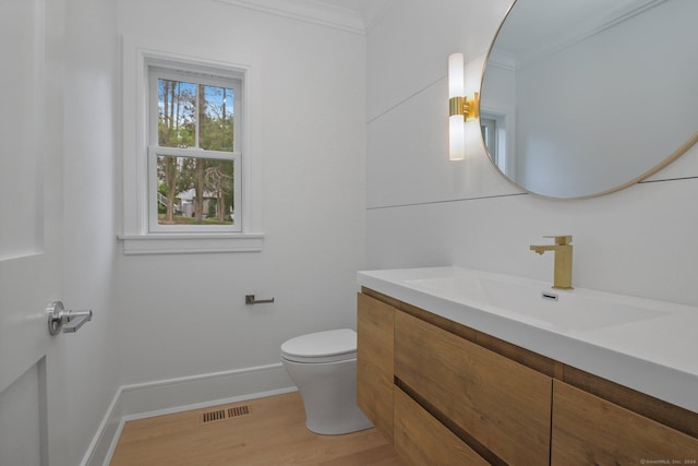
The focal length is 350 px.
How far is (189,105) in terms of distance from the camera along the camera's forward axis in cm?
217

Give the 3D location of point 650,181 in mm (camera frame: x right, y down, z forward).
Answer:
(776, -132, 890)

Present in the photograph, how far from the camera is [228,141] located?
2250 mm

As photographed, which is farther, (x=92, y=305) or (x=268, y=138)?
(x=268, y=138)

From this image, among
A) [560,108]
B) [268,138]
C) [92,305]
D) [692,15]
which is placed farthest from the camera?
[268,138]

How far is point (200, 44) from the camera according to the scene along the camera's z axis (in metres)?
2.03

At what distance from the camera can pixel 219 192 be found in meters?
2.24

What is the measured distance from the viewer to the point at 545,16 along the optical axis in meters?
1.14

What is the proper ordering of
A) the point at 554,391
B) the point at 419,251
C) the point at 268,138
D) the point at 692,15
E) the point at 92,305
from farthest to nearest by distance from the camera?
1. the point at 268,138
2. the point at 419,251
3. the point at 92,305
4. the point at 692,15
5. the point at 554,391

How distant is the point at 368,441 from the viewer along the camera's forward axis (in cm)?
173

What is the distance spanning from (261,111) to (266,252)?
88 cm

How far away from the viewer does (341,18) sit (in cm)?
233

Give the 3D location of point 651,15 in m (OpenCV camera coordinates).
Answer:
(0.77, -0.55, 0.88)

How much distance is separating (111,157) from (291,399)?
1.70m

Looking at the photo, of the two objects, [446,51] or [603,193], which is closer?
[603,193]

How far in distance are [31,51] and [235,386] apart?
6.45ft

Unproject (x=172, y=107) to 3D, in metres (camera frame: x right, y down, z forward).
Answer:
(-1.08, -0.77, 2.13)

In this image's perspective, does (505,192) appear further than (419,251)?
No

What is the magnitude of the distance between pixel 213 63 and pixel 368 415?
2.04 meters

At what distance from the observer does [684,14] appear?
82 centimetres

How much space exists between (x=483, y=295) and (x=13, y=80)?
1.30 meters

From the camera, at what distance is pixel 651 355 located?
19.6 inches

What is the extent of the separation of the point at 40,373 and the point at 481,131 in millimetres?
1514
